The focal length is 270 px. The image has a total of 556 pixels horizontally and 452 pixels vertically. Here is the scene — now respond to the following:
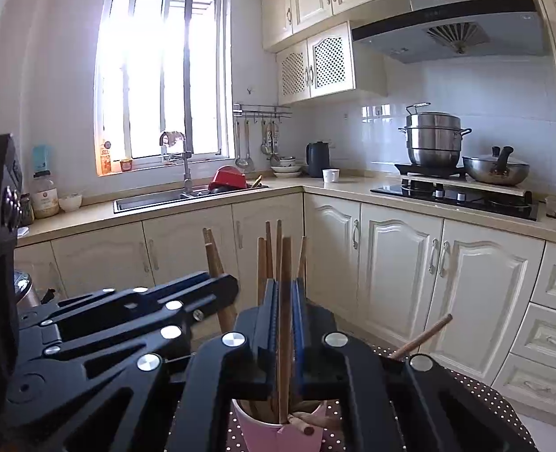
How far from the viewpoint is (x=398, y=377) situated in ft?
0.225

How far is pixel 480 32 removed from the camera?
2.474 ft

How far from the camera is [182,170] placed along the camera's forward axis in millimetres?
1777

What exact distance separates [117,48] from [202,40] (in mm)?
699

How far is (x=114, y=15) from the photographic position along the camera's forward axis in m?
1.272

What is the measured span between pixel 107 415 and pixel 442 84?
1877 millimetres

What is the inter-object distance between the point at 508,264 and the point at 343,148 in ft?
5.188

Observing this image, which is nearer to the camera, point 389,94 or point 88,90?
point 88,90

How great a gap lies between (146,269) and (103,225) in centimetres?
29.3

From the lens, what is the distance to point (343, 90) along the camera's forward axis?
155.5 centimetres

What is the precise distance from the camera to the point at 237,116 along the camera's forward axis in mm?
1972

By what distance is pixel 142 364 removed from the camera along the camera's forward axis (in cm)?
6.8

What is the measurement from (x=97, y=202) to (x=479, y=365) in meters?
2.255

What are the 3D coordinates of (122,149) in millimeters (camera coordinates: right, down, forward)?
(-1042, -502, 1571)

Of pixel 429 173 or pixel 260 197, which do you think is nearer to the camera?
pixel 429 173

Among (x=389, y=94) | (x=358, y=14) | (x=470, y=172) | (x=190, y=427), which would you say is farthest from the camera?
(x=389, y=94)

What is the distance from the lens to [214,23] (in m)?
1.768

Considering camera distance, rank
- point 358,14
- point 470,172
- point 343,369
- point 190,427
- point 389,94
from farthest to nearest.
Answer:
point 389,94
point 358,14
point 470,172
point 343,369
point 190,427

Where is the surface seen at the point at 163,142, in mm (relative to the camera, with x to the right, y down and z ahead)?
(-695, -500, 1502)

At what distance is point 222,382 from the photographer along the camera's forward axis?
0.066 m

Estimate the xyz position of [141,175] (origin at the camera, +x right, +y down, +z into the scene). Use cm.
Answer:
(-89.9, -33.0, 162.7)

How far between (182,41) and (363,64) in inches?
53.05
